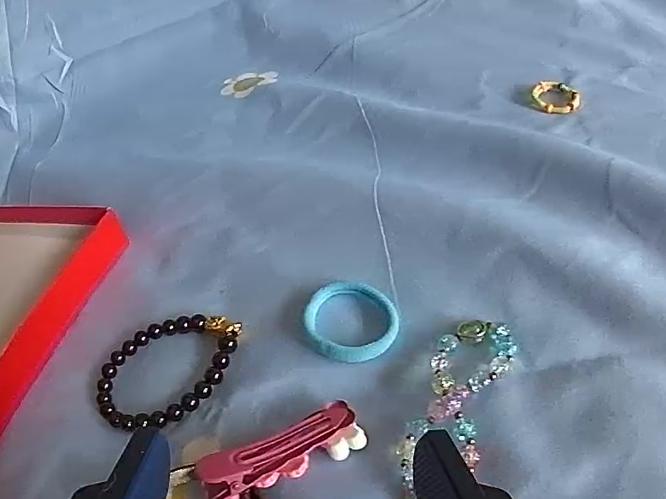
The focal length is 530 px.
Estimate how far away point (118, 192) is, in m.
0.331
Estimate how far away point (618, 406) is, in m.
0.149
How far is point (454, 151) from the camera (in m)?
0.248
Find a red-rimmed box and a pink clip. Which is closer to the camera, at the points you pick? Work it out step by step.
Red-rimmed box: at (37, 348), depth: about 25.8 cm
Pink clip: at (276, 455), depth: about 17.4 cm
Comparison: 17.4 < 25.8
Answer: pink clip
